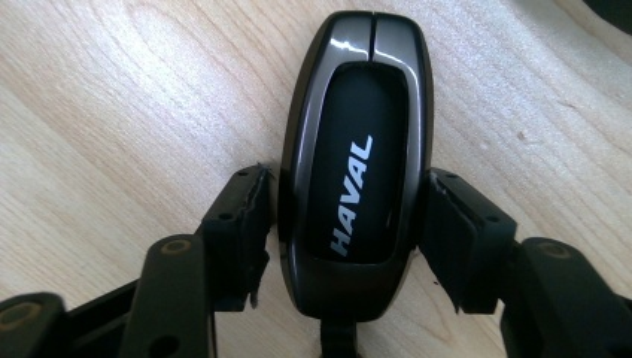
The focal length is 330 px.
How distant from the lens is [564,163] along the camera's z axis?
10.3 cm

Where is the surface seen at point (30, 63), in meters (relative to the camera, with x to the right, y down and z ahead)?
(-0.087, -0.035, 0.099)

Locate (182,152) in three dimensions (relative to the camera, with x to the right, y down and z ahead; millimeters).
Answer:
(-43, -8, 105)

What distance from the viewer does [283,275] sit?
0.294 feet

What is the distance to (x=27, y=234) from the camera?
114 millimetres

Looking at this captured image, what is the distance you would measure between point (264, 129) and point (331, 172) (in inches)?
1.33

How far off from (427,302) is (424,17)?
95 mm

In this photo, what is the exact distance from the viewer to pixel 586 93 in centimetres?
9.8

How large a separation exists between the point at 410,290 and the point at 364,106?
0.240 feet

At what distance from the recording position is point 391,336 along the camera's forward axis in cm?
12.1

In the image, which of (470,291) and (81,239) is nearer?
(470,291)

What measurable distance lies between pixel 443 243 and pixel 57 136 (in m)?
0.121

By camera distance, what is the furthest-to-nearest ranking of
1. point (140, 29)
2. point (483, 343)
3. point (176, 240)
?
point (483, 343) → point (140, 29) → point (176, 240)

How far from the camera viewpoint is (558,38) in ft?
0.307

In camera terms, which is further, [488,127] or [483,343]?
[483,343]

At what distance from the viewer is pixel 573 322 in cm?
4.7

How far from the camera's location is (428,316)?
11.9cm

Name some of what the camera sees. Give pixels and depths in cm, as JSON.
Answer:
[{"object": "glossy dark key fob", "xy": [358, 112], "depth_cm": 7.6}]
